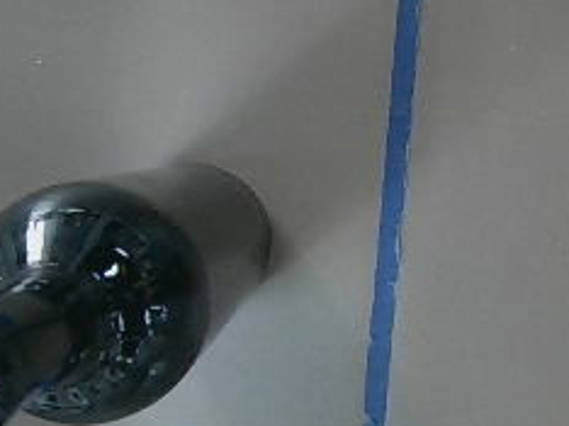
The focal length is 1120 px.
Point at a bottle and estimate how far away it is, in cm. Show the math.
Position in the image: (98, 283)
Edge pixels: (45, 187), (93, 421)
Span in the image = sqrt((93 - 45)^2 + (421 - 187)^2) = 239 px
Real span: about 6.9 cm
Depth = focal length * real span / span in the image = 1120 * 6.9 / 239 = 32.3 cm
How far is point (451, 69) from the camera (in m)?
0.475
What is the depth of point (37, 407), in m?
0.315
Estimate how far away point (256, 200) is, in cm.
47.2
